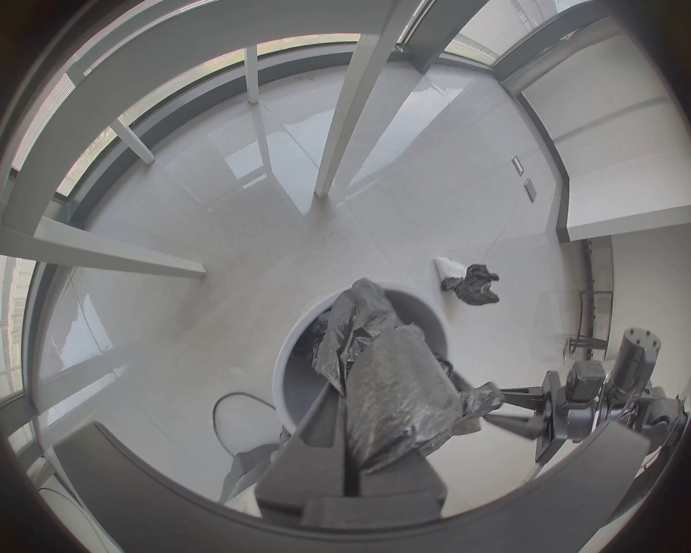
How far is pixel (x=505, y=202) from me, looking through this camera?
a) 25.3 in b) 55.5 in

a

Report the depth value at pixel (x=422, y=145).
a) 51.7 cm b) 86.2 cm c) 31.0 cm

a

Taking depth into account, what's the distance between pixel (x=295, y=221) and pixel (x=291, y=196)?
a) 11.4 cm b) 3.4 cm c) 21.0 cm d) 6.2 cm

d

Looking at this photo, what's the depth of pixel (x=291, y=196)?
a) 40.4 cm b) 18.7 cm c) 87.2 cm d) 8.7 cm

a

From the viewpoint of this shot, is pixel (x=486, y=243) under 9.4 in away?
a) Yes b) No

b

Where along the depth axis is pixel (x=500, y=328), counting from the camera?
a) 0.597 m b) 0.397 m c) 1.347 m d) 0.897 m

a

